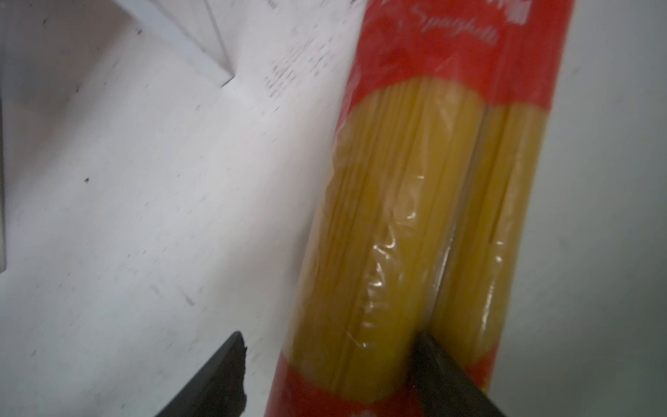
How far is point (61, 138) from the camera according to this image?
220mm

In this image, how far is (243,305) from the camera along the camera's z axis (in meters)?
0.14

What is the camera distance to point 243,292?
0.452 ft

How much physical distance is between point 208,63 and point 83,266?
18.1 centimetres

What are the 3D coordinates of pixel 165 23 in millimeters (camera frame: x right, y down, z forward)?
(-84, -86, 117)

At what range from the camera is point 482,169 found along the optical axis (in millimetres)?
91

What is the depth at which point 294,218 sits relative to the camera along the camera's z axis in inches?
5.24

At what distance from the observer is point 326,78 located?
0.452 feet

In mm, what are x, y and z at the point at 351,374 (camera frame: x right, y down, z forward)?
(6, 52, 81)

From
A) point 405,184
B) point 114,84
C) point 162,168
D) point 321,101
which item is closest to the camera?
point 405,184

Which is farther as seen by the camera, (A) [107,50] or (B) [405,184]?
(A) [107,50]

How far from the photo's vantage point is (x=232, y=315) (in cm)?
13.9

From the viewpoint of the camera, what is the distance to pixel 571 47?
0.10 m

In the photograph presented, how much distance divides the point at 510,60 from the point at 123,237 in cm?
25.1

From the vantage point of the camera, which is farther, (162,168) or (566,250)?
(162,168)

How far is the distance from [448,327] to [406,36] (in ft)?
0.34

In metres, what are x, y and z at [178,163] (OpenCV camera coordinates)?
(-0.110, -0.030, 0.167)

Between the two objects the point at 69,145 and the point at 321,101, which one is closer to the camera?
the point at 321,101

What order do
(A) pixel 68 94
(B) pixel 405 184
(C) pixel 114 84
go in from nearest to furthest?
(B) pixel 405 184 → (C) pixel 114 84 → (A) pixel 68 94

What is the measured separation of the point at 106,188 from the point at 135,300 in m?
0.09

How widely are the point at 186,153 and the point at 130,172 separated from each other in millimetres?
58

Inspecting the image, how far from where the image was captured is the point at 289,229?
0.13 m
